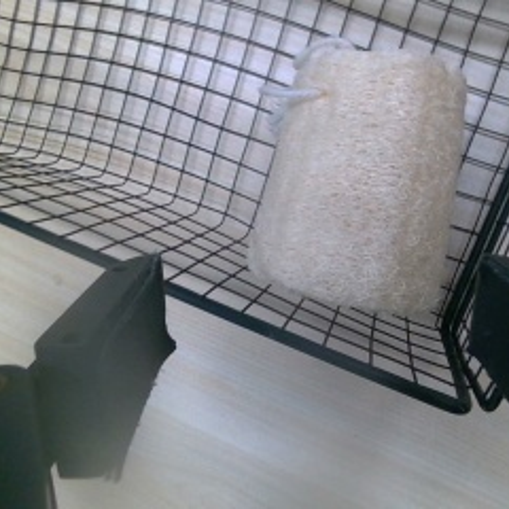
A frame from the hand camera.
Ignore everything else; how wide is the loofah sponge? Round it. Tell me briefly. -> About 6 centimetres across.
